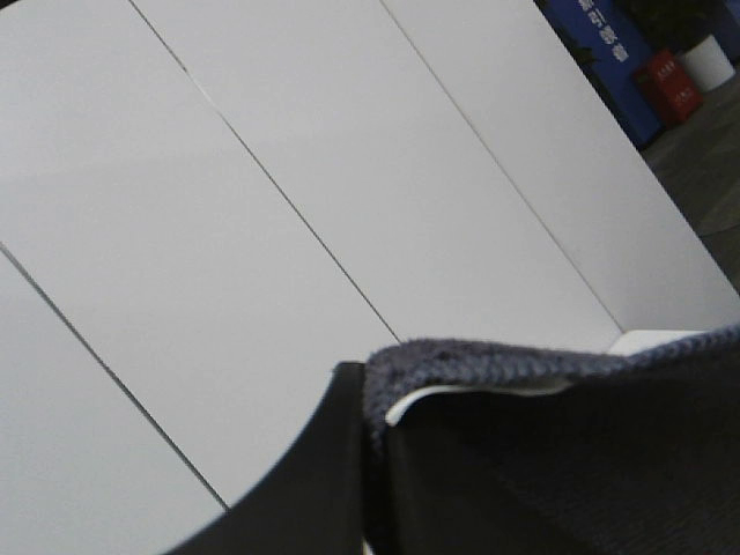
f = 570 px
- Let me know whether the blue board near [602, 45] is farther from the camera than 2 m.
- yes
- Which object has the greater depth, the surface at [548, 78] or the surface at [32, 69]?
- the surface at [548, 78]
- What depth does the camera see the surface at [560, 163] at?
- 1.29 m
